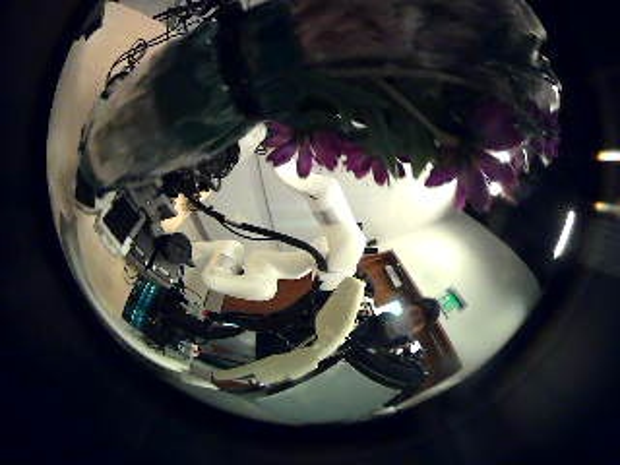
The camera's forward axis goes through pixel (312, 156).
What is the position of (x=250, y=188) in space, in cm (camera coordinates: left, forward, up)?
(51.4, 116.0, -26.6)

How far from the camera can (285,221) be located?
1.284 metres

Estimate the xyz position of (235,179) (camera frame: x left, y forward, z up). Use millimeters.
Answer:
(636, 1123, -183)

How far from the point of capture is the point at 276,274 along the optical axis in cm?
31.5

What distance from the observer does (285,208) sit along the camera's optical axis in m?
1.244

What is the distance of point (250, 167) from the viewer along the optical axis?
3.647ft

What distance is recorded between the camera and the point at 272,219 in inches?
49.76

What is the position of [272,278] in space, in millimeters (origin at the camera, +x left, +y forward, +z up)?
(99, 289, -299)

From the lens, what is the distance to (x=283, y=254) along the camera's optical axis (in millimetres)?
365

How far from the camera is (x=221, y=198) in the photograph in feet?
3.796

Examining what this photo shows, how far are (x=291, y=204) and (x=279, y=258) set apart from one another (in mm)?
901

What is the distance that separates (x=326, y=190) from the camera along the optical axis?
31.0 cm

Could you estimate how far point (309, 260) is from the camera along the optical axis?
35.2 cm
